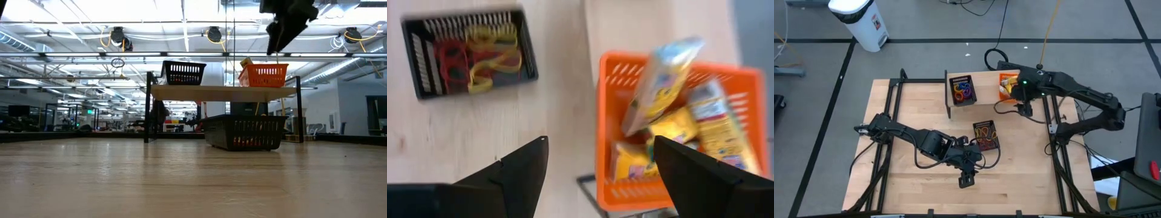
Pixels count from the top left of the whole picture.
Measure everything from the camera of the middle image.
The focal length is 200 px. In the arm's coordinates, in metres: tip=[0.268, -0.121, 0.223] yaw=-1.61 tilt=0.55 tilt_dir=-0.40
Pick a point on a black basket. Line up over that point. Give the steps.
Black basket: pixel (471, 51)
Going straight down, the gripper lands at: (559, 140)
Offset right in the image: about -0.142 m
Offset up in the image: about 0.138 m
Image right, in the arm's axes = (cos(yaw), sin(yaw)) = (cos(-1.61), sin(-1.61)) = (-0.039, -0.999)
Image up, in the arm's axes = (-sin(yaw), cos(yaw)) = (0.999, -0.039)
Move = offset right * image right + offset up * image up = -0.142 * (-0.039, -0.999) + 0.138 * (0.999, -0.039) = (0.143, 0.136) m
Goal = tip + move = (0.268, -0.121) + (0.143, 0.136) = (0.411, 0.015) m
Distance to move = sqrt(0.143^2 + 0.136^2) = 0.197 m
Lined up to begin with (within 0.02 m)? 0.197 >= 0.02, so no
